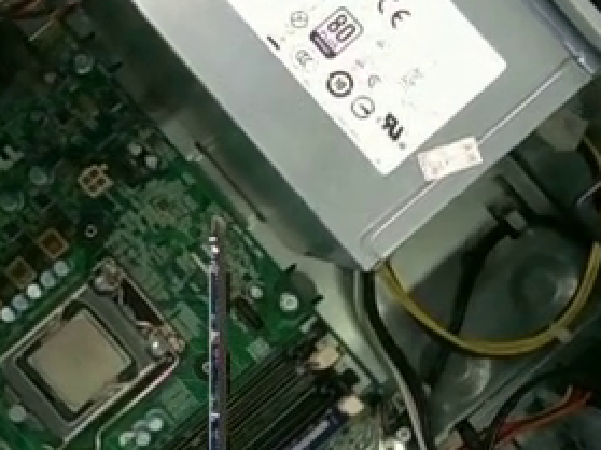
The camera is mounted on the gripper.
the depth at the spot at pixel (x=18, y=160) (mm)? 345mm
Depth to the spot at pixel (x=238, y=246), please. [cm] 35.8cm
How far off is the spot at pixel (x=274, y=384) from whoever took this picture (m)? 0.353m
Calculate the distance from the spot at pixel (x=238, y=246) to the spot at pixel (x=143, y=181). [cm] 4.8cm
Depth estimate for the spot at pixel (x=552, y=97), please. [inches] 9.0in
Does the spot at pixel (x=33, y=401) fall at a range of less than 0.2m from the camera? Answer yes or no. no
